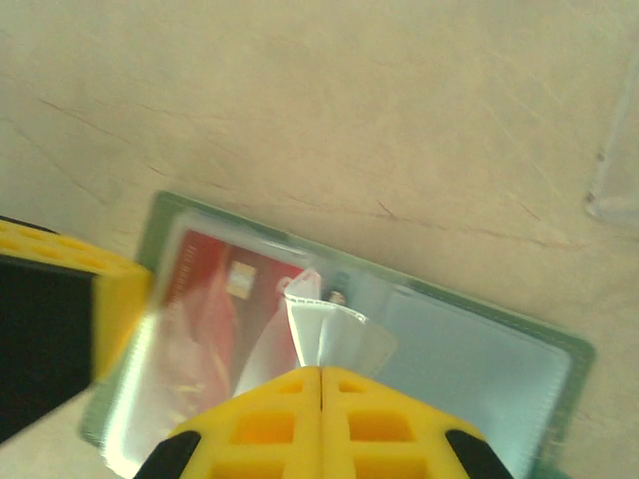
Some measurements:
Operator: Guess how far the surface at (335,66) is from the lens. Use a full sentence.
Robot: The camera sees the surface at (335,66) at a depth of 14.2 centimetres.
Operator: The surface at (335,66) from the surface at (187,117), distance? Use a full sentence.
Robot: The straight-line distance between the surface at (335,66) and the surface at (187,117) is 6.0 centimetres.
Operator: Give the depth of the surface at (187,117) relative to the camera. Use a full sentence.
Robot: The picture puts the surface at (187,117) at a depth of 15.3 centimetres.
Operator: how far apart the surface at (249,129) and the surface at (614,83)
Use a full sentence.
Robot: As the crow flies, the surface at (249,129) to the surface at (614,83) is 12.4 centimetres.
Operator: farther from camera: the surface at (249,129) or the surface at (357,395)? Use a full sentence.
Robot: Between the surface at (249,129) and the surface at (357,395), the object deeper in the scene is the surface at (249,129).
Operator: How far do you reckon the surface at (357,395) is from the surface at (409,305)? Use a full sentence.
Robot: The direct distance between the surface at (357,395) and the surface at (409,305) works out to 6.7 centimetres.
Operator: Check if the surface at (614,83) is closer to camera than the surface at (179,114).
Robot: Yes.
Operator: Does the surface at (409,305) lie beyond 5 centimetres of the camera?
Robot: Yes.
